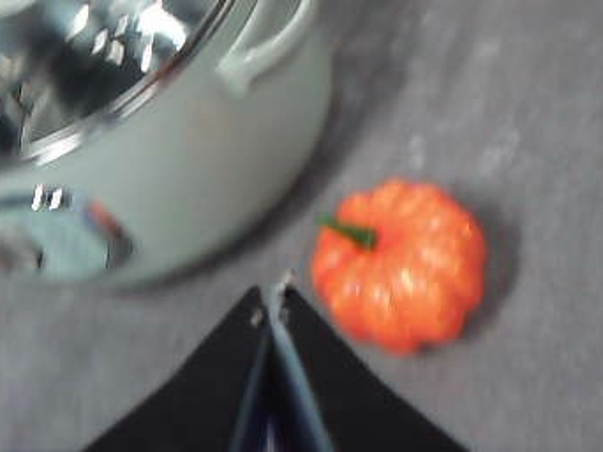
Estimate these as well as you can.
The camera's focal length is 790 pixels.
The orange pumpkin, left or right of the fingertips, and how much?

right by 6.0 cm

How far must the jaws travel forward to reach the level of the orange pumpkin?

approximately 20.5 cm

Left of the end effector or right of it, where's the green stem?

right

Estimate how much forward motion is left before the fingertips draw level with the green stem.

approximately 21.5 cm

